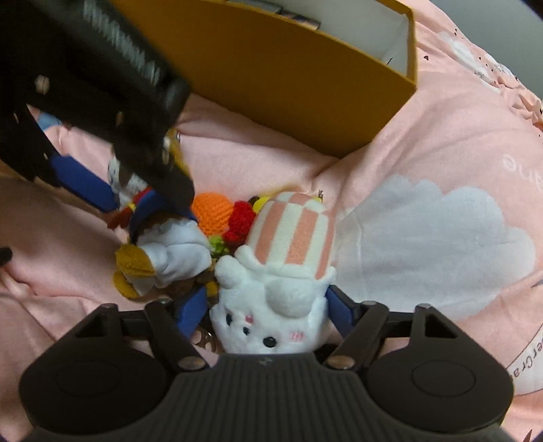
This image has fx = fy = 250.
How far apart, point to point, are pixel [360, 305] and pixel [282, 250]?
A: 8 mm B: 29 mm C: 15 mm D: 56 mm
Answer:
D
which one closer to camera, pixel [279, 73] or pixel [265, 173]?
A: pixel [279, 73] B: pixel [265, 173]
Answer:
A
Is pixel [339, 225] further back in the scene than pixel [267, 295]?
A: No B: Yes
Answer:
B
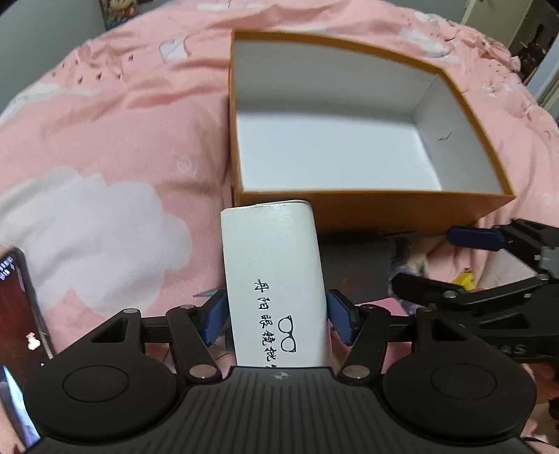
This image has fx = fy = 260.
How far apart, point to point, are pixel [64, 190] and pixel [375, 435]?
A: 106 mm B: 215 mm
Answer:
B
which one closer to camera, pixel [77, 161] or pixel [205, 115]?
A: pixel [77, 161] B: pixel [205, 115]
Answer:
A
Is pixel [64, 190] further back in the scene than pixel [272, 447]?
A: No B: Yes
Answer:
B
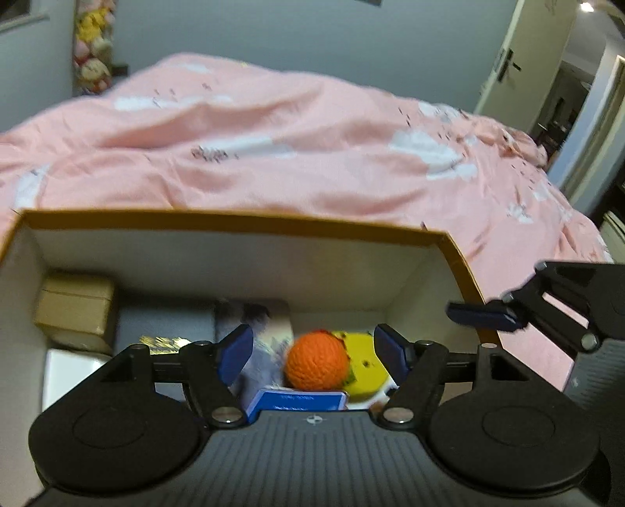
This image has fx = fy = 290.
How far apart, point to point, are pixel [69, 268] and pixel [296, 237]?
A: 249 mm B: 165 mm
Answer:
B
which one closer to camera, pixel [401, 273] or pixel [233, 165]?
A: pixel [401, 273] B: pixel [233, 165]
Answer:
A
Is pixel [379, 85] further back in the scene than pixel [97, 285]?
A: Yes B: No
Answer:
A
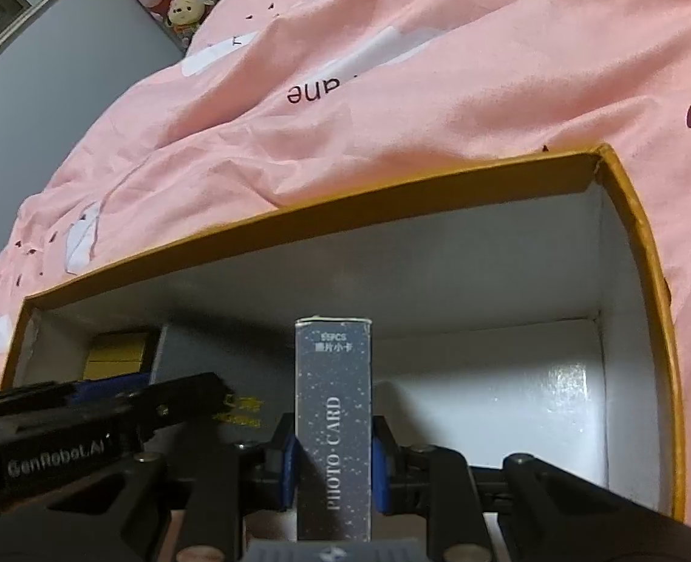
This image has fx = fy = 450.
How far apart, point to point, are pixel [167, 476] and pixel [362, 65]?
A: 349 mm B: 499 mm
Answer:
A
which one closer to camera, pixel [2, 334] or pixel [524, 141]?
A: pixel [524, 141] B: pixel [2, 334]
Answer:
A
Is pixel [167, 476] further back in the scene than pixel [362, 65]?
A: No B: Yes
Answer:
A
